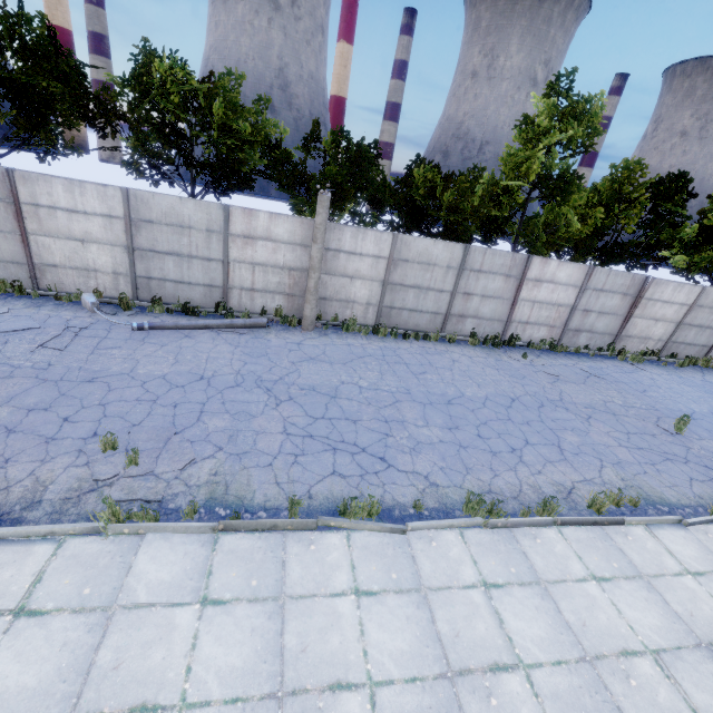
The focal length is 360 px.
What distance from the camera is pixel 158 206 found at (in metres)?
11.5

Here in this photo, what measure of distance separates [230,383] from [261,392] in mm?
861

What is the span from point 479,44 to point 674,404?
8756 cm

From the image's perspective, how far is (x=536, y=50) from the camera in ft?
224

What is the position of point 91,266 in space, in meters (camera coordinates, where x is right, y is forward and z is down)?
(-8.90, 11.99, -3.02)

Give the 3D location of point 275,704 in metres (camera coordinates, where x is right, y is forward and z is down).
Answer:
(-0.86, 3.78, 3.69)

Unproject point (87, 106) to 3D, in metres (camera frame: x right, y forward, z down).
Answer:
(-10.43, 13.82, -9.70)

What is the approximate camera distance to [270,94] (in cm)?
6238

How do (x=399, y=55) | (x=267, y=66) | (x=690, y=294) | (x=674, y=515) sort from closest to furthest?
(x=674, y=515)
(x=690, y=294)
(x=267, y=66)
(x=399, y=55)

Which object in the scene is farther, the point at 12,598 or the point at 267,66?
the point at 267,66

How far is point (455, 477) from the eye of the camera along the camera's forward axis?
741cm

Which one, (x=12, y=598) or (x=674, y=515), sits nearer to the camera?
(x=12, y=598)

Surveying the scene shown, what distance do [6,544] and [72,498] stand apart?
2.85ft

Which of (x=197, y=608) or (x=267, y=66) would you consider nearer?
(x=197, y=608)

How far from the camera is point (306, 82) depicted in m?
65.2

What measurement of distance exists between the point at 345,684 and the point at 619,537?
18.9ft

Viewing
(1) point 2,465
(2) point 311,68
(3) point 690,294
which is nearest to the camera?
(1) point 2,465

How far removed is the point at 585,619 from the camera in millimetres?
5180

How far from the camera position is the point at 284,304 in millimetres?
13617

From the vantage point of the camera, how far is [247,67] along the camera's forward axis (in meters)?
61.0

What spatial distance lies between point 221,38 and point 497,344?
77.1m

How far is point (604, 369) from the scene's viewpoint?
1488 centimetres

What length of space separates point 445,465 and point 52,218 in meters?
13.7
